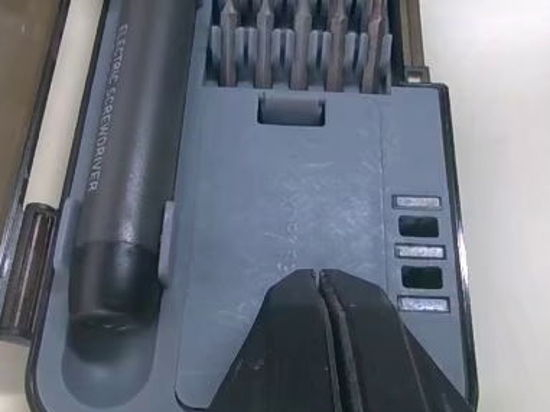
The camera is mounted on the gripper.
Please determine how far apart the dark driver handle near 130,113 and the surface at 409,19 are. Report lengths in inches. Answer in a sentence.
From the dark driver handle near 130,113 to the surface at 409,19 it is 2.7 inches.
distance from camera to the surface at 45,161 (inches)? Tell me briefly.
The camera depth at the surface at 45,161 is 4.9 inches.
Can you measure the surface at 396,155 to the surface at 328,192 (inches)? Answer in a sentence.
The 3D distance between the surface at 396,155 and the surface at 328,192 comes to 0.6 inches.
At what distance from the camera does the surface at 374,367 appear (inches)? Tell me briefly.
The surface at 374,367 sits 2.6 inches from the camera.
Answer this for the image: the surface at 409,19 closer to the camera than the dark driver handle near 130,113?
No
